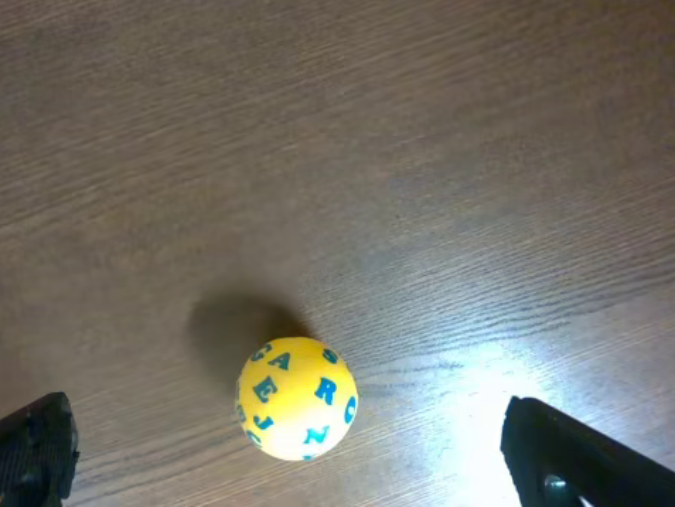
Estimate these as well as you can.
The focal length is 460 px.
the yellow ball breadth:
2.5 in.
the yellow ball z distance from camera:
8.9 in.
